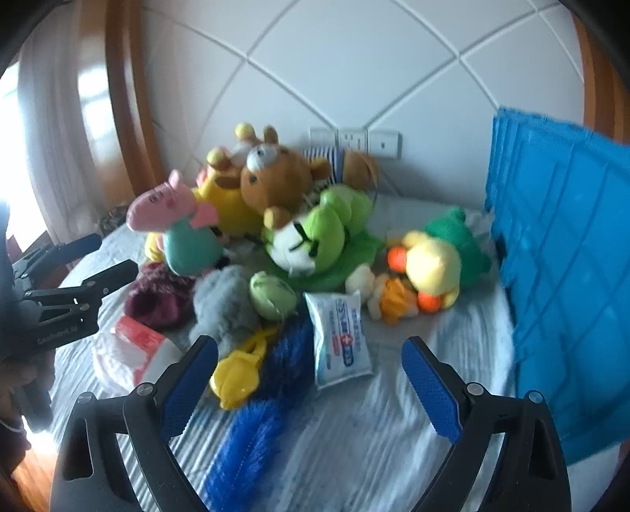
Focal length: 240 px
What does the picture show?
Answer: A gripper faces a pile of colorful plush toys and a few other items on a bed, with a blue basket on the right and a white wall behind.
Report the point-to-point distance between the spot at <315, 236> and the spot at <272, 181>.
Answer: 4.1 inches
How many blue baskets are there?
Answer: One
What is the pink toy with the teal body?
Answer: A plush pig
